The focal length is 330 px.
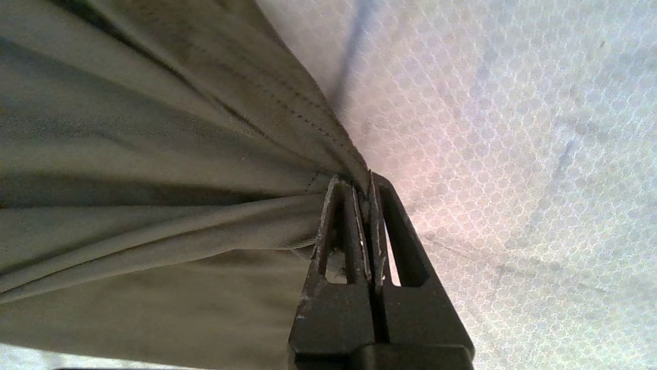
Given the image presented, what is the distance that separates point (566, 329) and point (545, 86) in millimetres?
152

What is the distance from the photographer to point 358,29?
0.516 ft

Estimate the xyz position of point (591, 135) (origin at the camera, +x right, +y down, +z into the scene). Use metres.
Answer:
(0.142, -0.028, 0.176)

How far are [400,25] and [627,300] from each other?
0.212 meters

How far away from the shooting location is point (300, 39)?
0.158 metres

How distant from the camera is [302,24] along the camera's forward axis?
0.155 metres

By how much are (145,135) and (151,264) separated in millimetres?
62

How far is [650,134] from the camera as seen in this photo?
17.3 centimetres

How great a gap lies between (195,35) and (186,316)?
0.459 feet

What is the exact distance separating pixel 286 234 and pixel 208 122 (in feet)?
0.204

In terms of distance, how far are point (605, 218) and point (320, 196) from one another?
0.552 ft

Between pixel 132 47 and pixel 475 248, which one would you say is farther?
pixel 475 248

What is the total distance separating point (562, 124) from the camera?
17.5 centimetres

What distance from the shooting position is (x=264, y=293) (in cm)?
17.6

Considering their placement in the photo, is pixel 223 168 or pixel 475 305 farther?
pixel 475 305

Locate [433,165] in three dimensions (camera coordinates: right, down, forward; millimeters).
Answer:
(58, -11, 181)

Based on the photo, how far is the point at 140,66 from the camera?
0.454 ft

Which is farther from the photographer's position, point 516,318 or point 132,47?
point 516,318

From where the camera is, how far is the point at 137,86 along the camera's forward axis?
14.2 centimetres

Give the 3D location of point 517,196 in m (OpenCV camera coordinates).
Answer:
(0.109, 0.006, 0.189)

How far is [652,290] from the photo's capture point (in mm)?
195
